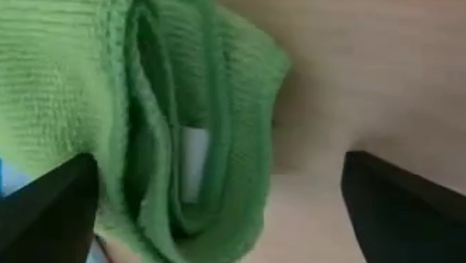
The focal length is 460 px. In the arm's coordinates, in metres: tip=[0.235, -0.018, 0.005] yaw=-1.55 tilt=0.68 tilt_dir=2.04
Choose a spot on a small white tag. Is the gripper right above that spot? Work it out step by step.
Small white tag: at (194, 137)
Where the gripper would land: (223, 165)
Error right in the picture ≈ -0.007 m
Error up in the picture ≈ 0.006 m
Picture right, in the arm's axes = (cos(yaw), sin(yaw)) = (cos(-1.55), sin(-1.55)) = (0.021, -1.000)
Picture up, in the arm's axes = (-sin(yaw), cos(yaw)) = (1.000, 0.021)
Move = error right · picture right + error up · picture up = -0.007 · (0.021, -1.000) + 0.006 · (1.000, 0.021) = (0.006, 0.007) m
New position = tip + move = (0.235, -0.018) + (0.006, 0.007) = (0.241, -0.011) m
Distance to move = √(0.006² + 0.007²) = 0.009 m
Lined up (within 0.02 m)? 0.009 < 0.02, so yes
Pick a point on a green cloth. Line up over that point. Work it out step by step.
Green cloth: at (76, 49)
Where the gripper would land: (223, 165)
Error right in the picture ≈ -0.033 m
Error up in the picture ≈ 0.026 m
Picture right, in the arm's axes = (cos(yaw), sin(yaw)) = (cos(-1.55), sin(-1.55)) = (0.021, -1.000)
Picture up, in the arm's axes = (-sin(yaw), cos(yaw)) = (1.000, 0.021)
Move = error right · picture right + error up · picture up = -0.033 · (0.021, -1.000) + 0.026 · (1.000, 0.021) = (0.025, 0.034) m
New position = tip + move = (0.235, -0.018) + (0.025, 0.034) = (0.260, 0.016) m
Distance to move = √(0.025² + 0.034²) = 0.042 m
Already lined up (within 0.02 m)? 0.042 ≥ 0.02, so no
